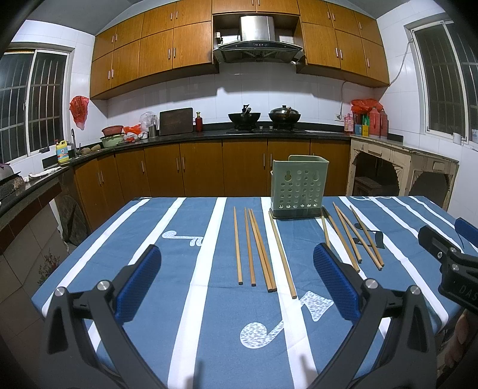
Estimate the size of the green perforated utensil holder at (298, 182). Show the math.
Actual size ~ 15.9 cm
Edges: (299, 155), (299, 217)
Apparent size = 217 - 155 = 62 px
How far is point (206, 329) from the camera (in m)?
0.185
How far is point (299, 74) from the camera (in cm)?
172.4
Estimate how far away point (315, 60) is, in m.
1.345
